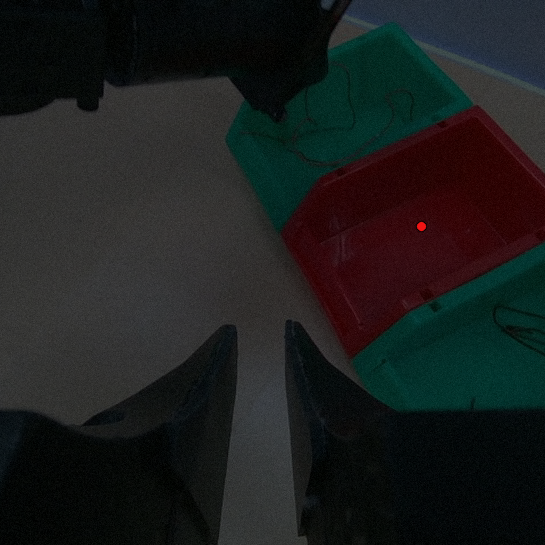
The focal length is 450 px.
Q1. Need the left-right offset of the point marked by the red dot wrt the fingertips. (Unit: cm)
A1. right: 13

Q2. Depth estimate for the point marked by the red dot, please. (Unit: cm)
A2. 39

